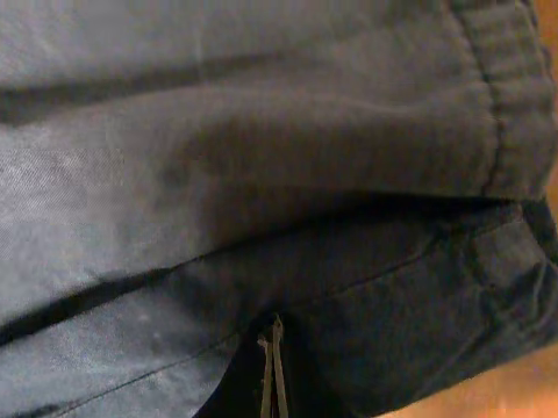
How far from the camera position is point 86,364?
0.327ft

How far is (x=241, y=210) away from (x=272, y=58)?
3.7 centimetres

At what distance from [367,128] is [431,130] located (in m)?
0.01

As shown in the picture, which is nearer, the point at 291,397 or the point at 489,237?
the point at 291,397

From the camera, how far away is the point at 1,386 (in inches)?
4.12

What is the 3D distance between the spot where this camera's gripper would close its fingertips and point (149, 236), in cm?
4.1

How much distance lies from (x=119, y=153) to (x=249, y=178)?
1.29 inches

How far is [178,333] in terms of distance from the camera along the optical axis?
9.6 cm

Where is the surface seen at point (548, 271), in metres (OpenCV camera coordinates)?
(0.062, 0.014, 0.088)

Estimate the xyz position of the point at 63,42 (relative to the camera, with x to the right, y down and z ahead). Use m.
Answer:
(-0.054, -0.042, 0.092)

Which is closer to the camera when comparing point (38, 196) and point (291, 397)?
point (291, 397)

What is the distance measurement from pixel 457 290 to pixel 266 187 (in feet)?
0.17

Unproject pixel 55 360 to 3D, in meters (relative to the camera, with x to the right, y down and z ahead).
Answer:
(-0.061, 0.042, 0.101)

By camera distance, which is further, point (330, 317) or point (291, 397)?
point (330, 317)

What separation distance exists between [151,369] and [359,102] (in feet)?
0.28

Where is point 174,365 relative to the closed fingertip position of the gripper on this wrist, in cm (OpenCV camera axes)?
(-2.5, 0.7, 0.4)

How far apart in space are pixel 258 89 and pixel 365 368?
0.07m

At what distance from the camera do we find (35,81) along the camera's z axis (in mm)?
94

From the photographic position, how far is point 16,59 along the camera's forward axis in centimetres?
9.3

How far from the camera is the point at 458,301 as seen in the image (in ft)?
0.29

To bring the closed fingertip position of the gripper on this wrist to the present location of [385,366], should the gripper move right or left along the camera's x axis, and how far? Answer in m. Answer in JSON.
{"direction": "right", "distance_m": 0.028}

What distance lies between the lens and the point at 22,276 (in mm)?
102

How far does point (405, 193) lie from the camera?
0.301 feet

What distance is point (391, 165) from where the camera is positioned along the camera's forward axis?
89mm
